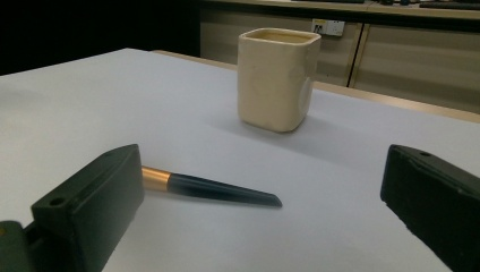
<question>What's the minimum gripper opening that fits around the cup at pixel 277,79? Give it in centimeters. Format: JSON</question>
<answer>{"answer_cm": 9.0}</answer>
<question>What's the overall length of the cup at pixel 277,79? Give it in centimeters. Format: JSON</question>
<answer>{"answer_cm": 13.3}</answer>
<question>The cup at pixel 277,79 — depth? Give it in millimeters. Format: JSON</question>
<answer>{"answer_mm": 265}</answer>
